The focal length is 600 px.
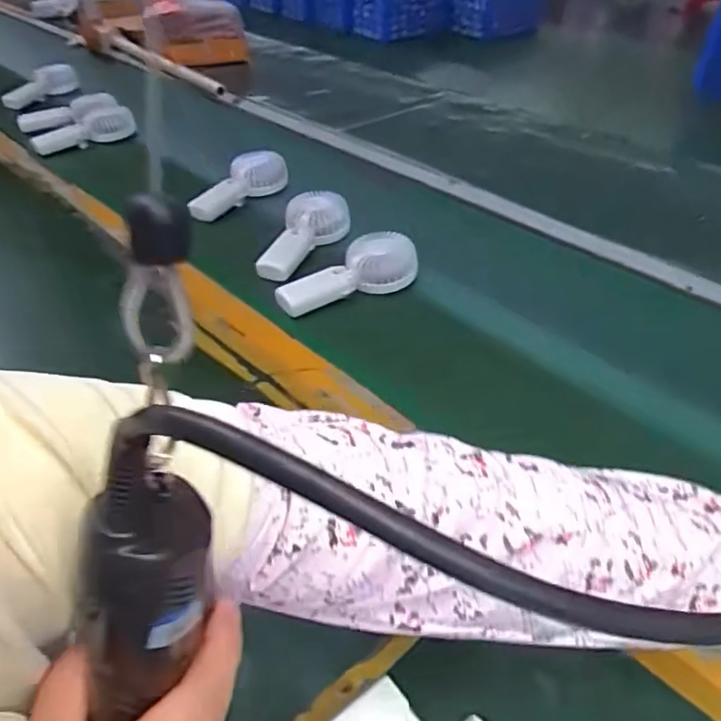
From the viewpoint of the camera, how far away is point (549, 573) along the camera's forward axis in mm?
310

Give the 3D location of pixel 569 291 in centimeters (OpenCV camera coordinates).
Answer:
(29.0, -9.6, 83.3)

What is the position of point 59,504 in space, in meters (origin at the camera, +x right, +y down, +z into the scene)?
(-0.101, 0.048, 0.201)

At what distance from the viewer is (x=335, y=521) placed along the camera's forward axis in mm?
264

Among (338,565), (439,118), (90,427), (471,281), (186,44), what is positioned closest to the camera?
(90,427)

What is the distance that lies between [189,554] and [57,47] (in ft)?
5.921

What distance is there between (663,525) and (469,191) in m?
0.706

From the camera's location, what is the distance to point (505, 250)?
0.821 meters

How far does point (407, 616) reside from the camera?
30.9 centimetres

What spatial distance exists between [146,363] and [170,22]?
1464 mm

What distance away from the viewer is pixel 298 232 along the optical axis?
80.1 cm

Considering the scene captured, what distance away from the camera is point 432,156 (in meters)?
1.229

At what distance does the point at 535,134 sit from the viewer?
1179mm

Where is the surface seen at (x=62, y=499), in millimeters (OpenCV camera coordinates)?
(-100, 47, 201)

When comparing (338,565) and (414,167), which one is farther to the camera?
(414,167)

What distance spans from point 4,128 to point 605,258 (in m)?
1.144

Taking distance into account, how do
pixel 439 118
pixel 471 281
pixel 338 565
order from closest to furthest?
1. pixel 338 565
2. pixel 471 281
3. pixel 439 118

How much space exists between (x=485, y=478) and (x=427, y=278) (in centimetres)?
51.2

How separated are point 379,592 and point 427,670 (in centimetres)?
14.4

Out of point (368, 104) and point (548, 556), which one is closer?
point (548, 556)

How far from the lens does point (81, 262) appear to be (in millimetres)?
841

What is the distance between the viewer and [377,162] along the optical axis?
107.5 cm
